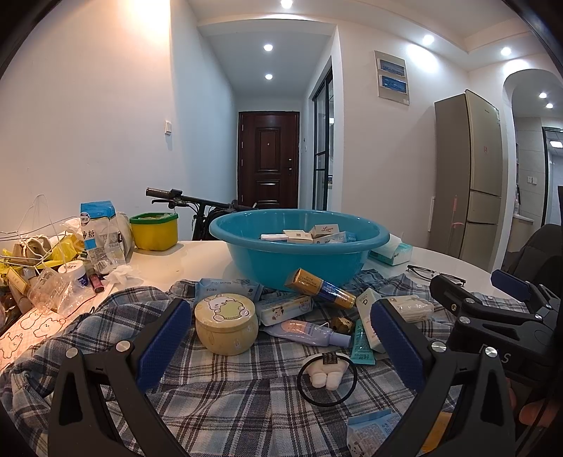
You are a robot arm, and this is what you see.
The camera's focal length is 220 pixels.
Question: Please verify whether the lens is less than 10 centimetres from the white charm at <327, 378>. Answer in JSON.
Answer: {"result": false}

